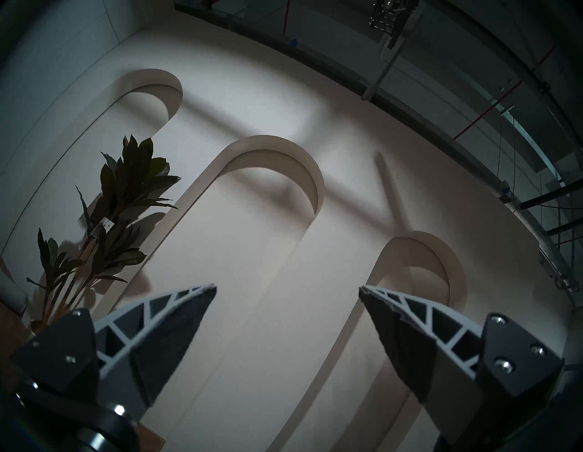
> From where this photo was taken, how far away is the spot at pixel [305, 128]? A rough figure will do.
Somewhere near 164 cm.
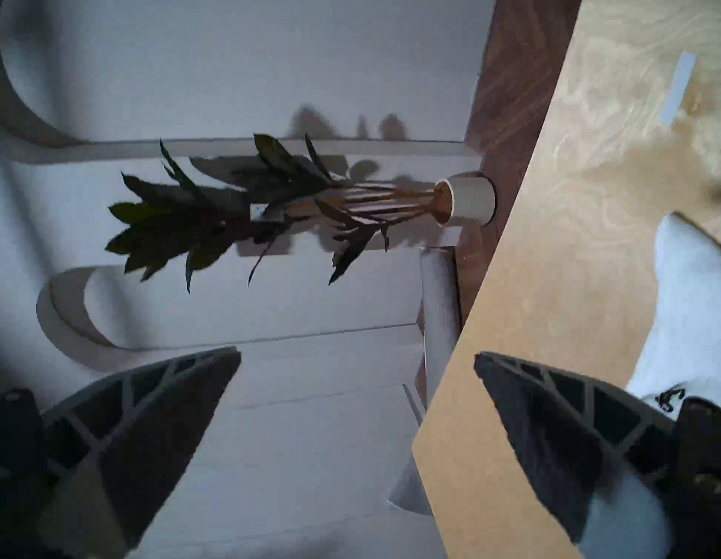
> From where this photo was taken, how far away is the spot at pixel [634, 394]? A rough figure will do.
Somewhere near 22 cm.
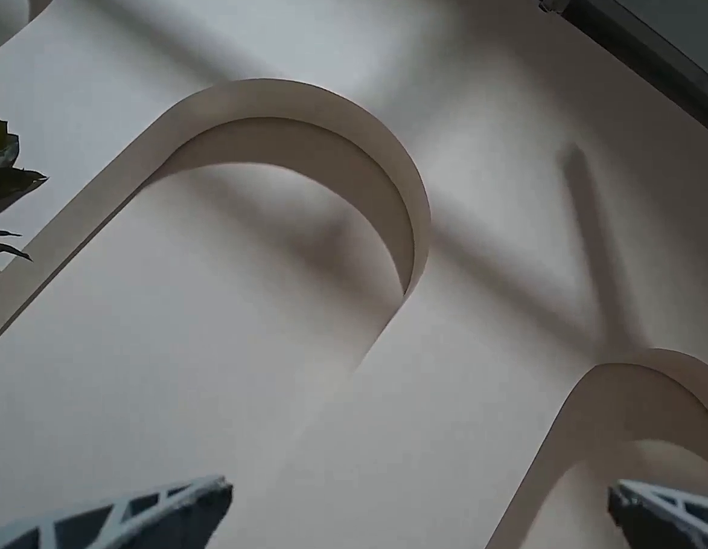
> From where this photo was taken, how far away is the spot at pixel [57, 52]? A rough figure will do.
Somewhere near 157 cm.
